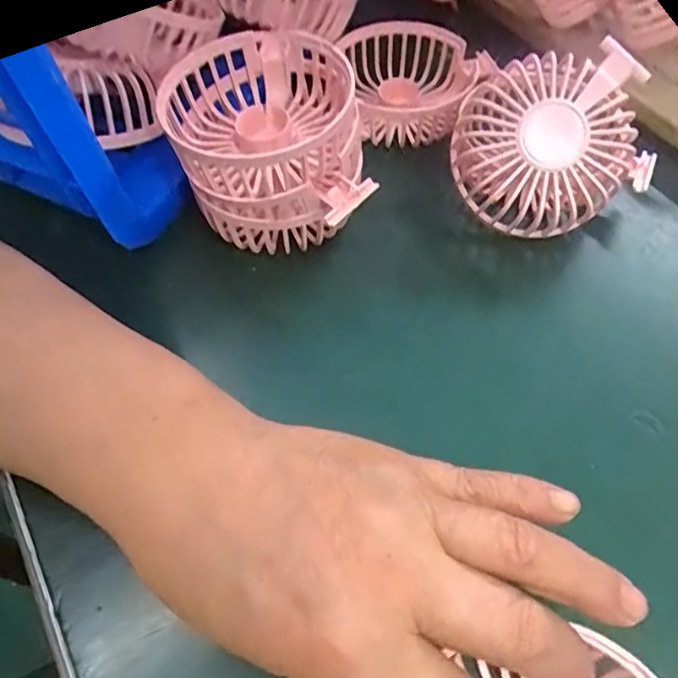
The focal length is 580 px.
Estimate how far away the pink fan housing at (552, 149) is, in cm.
29.6
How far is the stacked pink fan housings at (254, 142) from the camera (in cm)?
29.7
